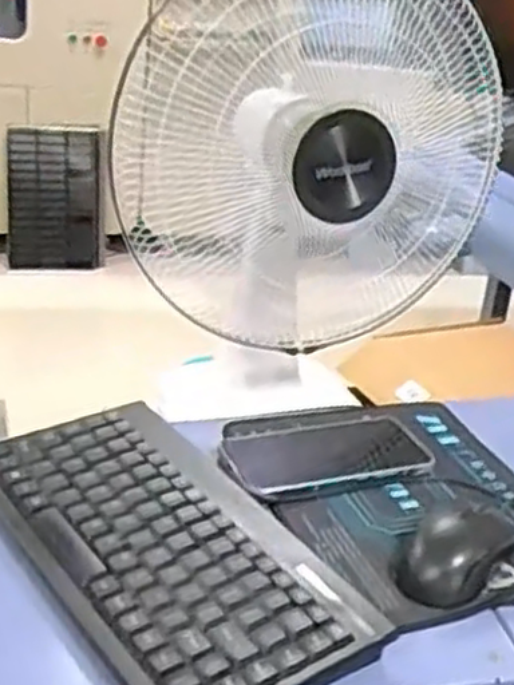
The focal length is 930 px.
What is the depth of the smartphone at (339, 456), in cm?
73.1
